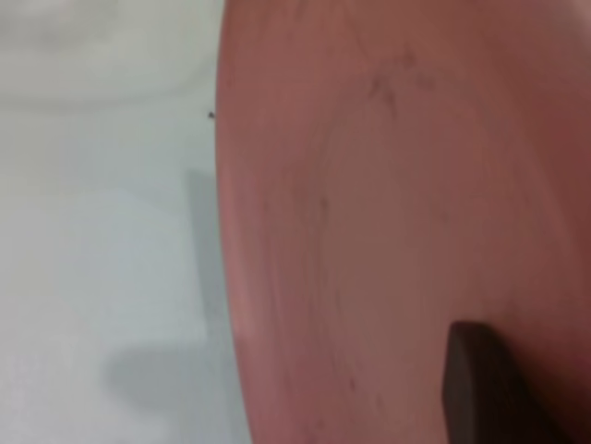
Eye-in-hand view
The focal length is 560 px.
How far does the camera sit from the spot at pixel (34, 209) in inches? That's 12.9 in.
What's the camera's distance to the spot at pixel (431, 254) in inches? I'd say 5.9 in.
I want to know how far the spot at pixel (18, 79) is from the camera. In inches, please. The depth is 13.4 in.
distance the spot at pixel (109, 374) and the spot at pixel (18, 79)
In inches, please. Just about 7.2 in.
